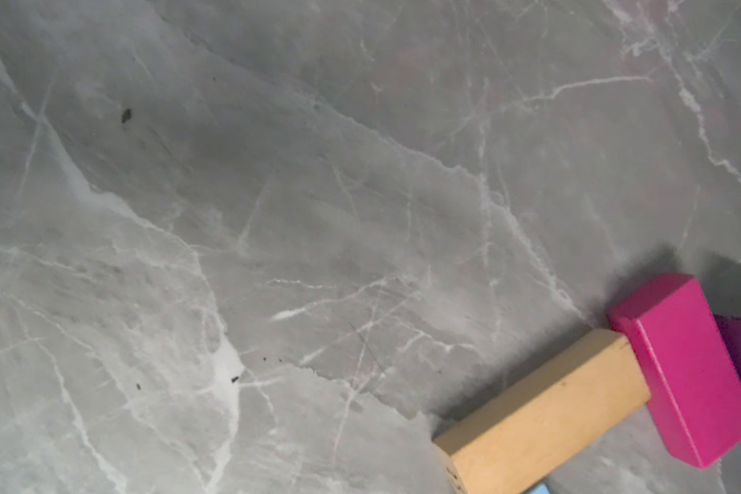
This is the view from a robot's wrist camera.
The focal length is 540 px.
Suppose the frame were flipped horizontally; would the tan block at pixel (583, 389) then be leftward of the magenta block at pixel (701, 410)? No
Is the tan block at pixel (583, 389) closer to the image's right edge than to its left edge? Yes
